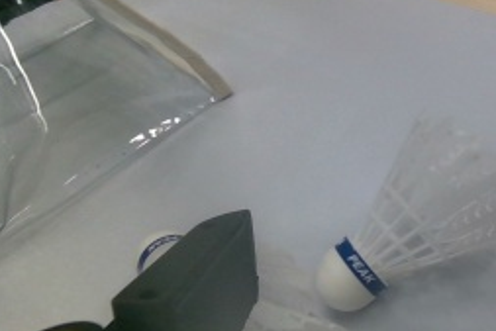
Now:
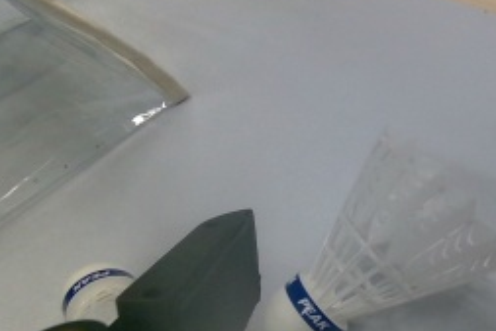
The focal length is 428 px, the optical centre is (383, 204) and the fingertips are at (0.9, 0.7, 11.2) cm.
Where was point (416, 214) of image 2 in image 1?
[452, 180]
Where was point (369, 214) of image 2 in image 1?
[411, 181]
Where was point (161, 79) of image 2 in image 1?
[210, 76]
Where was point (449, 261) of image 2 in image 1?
[481, 220]
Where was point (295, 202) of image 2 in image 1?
[334, 183]
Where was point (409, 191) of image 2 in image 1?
[447, 160]
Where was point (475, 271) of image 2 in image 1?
out of view
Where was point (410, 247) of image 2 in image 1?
[446, 209]
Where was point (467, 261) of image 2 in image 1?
out of view
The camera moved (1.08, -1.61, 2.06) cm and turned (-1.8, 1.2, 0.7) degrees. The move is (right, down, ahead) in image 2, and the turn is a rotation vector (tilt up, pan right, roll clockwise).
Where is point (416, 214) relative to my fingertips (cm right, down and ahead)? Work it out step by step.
Match in image 1: (452, 180)
Lens distortion: small
Corrected for the turn = (452, 180) rotated by (1.8, -1.2, -0.7) degrees = (443, 166)
Shift in y = 166 − 214 = -48 px
Pixels from centre = 166 − 204 = -38 px
Depth = (focal length × move down − pixels from centre × move ahead) ÷ shift = (428 × (-1.61) − (-38) × 2.06) ÷ (-48) = (-689.08 − (-78.28)) ÷ (-48) = -610.8 ÷ (-48) = 12.7 cm
Right of the camera = (x − centre x) × depth ÷ focal length = (416 − 383) × 12.7 ÷ 428 = 1.0 cm
Down from the camera = (y − centre y) × depth ÷ focal length = (214 − 204) × 12.7 ÷ 428 = 0.3 cm
Offset = (right, down, depth) − fingertips = (1.0, 0.3, 12.7) − (0.9, 0.7, 11.2) = (0.1, -0.4, 1.5) cm
Is that point where the fingertips would close? no
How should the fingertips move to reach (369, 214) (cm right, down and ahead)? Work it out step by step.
Match in image 1: (411, 181)
Lens distortion: small
Corrected for the turn = (411, 181) rotated by (1.8, -1.2, -0.7) degrees = (402, 167)
Shift in y = 167 − 214 = -47 px
Pixels from centre = 167 − 204 = -37 px
Depth = (focal length × move down − pixels from centre × move ahead) ÷ shift = (428 × (-1.61) − (-37) × 2.06) ÷ (-47) = (-689.08 − (-76.22)) ÷ (-47) = -612.86 ÷ (-47) = 13.0 cm
Right of the camera = (x − centre x) × depth ÷ focal length = (369 − 383) × 13.0 ÷ 428 = -0.4 cm
Down from the camera = (y − centre y) × depth ÷ focal length = (214 − 204) × 13.0 ÷ 428 = 0.3 cm
Offset = (right, down, depth) − fingertips = (-0.4, 0.3, 13.0) − (0.9, 0.7, 11.2) = (-1.3, -0.4, 1.8) cm
Is that point where the fingertips would close? no
